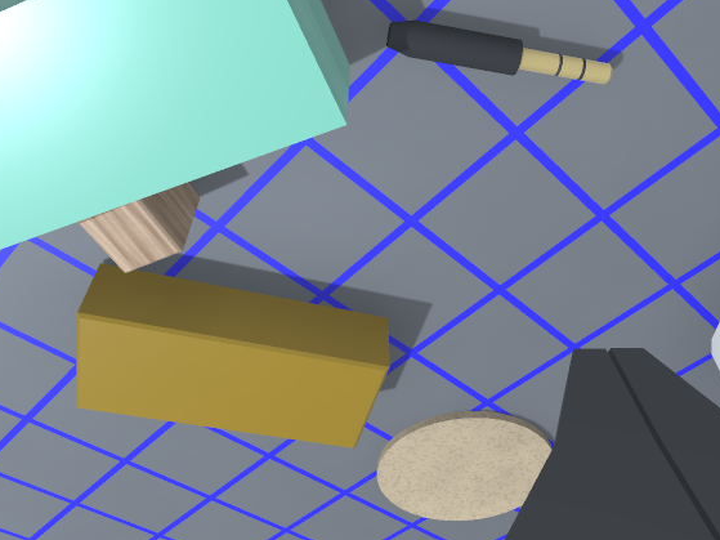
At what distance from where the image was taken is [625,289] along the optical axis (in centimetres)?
27.5

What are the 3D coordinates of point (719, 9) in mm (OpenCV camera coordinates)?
(108, -78, 202)

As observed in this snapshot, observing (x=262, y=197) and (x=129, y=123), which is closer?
(x=129, y=123)

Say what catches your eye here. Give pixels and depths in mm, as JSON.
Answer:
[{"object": "coaster", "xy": [463, 465], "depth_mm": 348}, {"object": "plug", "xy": [487, 52], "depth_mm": 202}, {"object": "block", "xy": [146, 227], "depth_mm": 219}]

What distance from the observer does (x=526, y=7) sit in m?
0.203

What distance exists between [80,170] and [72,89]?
0.081 ft

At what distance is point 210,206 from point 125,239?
0.038 metres

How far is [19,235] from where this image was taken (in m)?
0.213

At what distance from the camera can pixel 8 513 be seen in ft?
1.256

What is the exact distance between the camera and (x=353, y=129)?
231mm

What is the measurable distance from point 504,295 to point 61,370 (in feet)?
0.631

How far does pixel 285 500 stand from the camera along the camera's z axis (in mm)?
376

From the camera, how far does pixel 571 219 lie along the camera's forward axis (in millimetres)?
253

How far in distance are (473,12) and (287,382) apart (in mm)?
149

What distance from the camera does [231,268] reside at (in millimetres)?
271

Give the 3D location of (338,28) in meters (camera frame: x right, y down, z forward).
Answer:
(-0.006, -0.072, 0.209)
